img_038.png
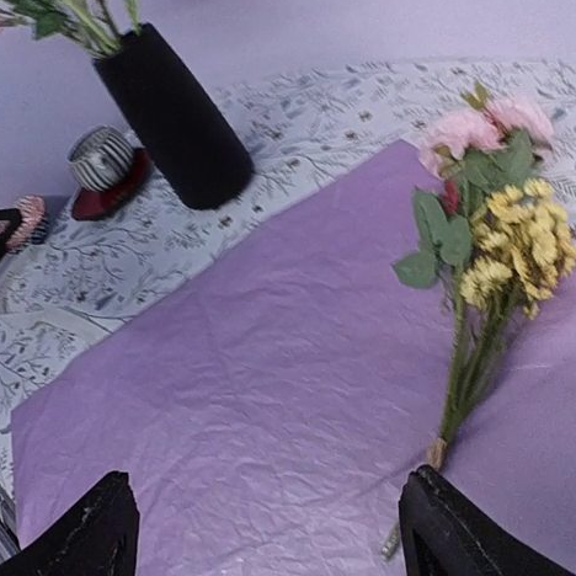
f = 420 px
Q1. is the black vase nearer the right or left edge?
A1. left

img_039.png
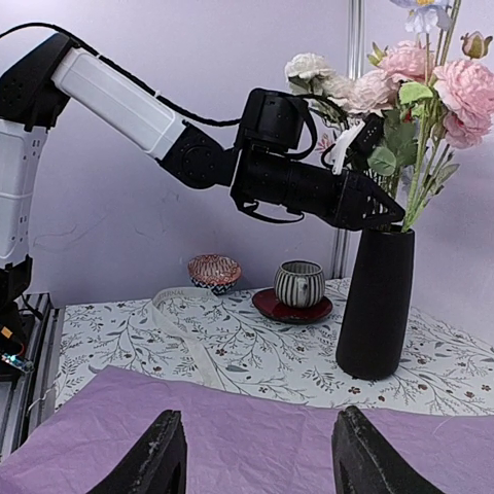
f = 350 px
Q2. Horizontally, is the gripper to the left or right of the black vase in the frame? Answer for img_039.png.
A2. left

